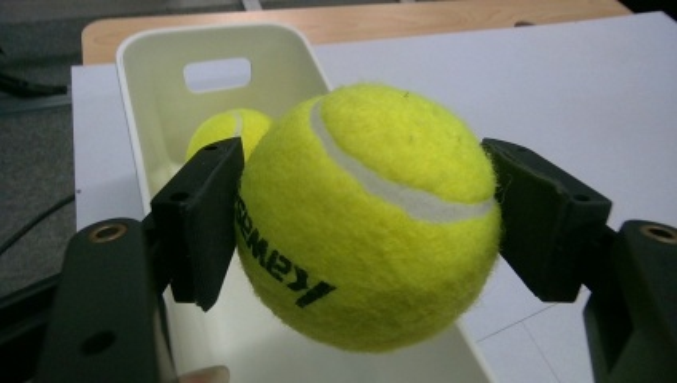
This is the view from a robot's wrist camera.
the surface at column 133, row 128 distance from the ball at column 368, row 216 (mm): 125
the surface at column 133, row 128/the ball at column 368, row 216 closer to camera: ball at column 368, row 216
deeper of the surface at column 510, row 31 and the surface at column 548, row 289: surface at column 510, row 31
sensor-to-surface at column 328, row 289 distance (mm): 72
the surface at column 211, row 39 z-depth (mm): 202
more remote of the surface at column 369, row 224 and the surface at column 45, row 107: surface at column 45, row 107
